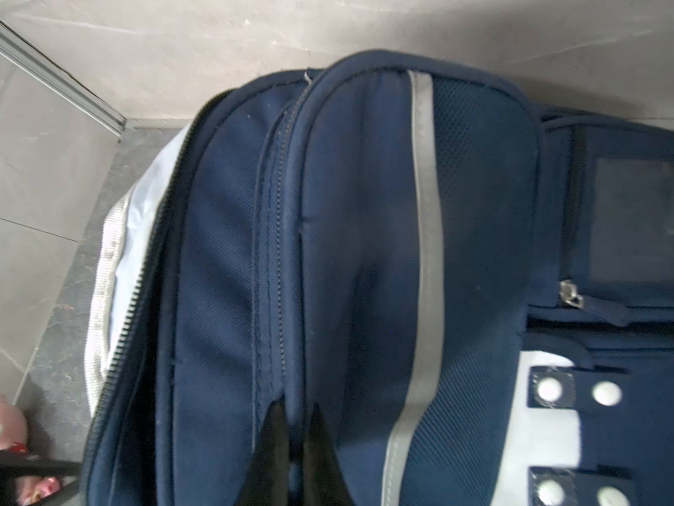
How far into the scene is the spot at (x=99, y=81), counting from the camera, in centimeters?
49.0 cm
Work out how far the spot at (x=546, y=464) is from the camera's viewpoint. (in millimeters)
175 mm
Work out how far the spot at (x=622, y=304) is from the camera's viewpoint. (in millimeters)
195 mm
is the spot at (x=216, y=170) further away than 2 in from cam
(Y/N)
Y
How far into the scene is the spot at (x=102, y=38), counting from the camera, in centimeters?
37.9 cm
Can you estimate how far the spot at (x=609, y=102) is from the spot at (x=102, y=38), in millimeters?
628 mm
